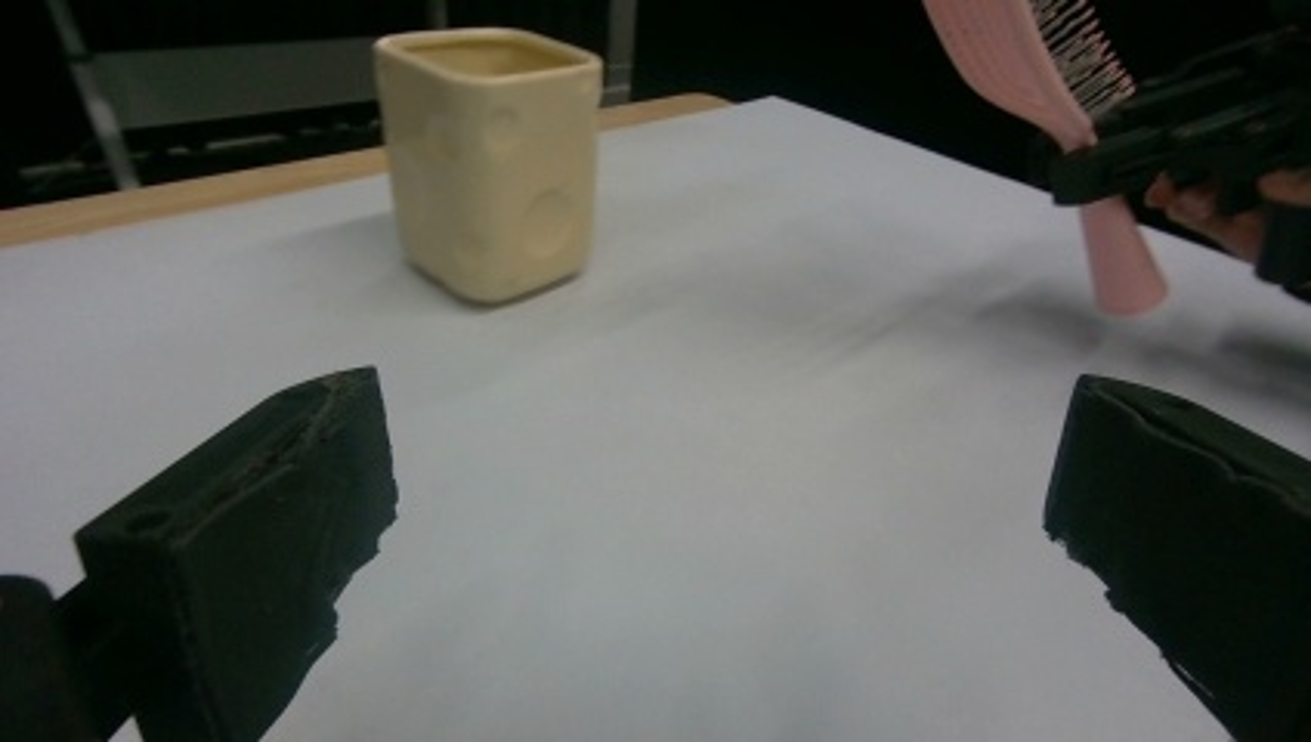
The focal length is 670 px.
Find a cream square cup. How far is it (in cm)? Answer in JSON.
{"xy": [490, 91], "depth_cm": 26.8}
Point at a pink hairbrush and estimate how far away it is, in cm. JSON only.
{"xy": [1024, 47], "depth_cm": 26.0}
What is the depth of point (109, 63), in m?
1.32
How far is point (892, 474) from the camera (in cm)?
27.3
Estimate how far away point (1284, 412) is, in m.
0.34
